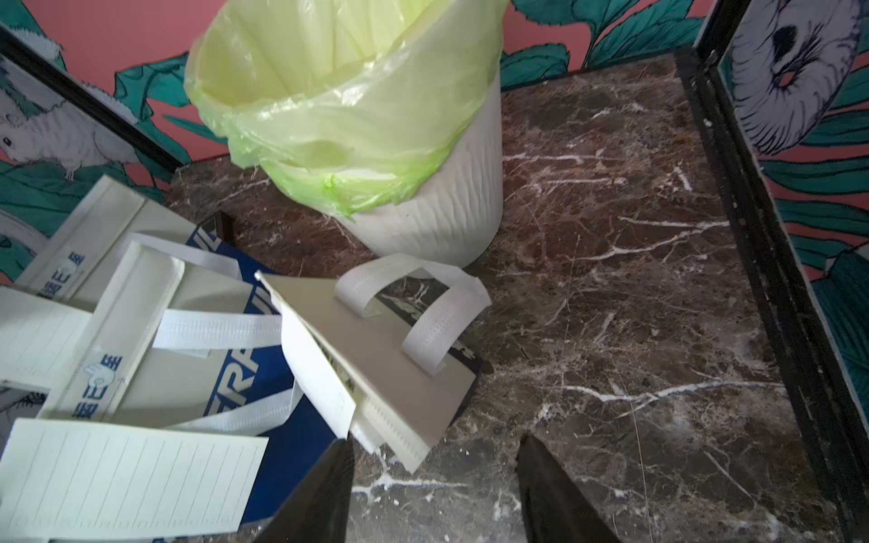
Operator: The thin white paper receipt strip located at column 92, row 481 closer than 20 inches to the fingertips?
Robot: Yes.
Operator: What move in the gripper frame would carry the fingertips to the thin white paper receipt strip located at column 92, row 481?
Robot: Left 8.8 inches / down 4.4 inches / forward 2.3 inches.
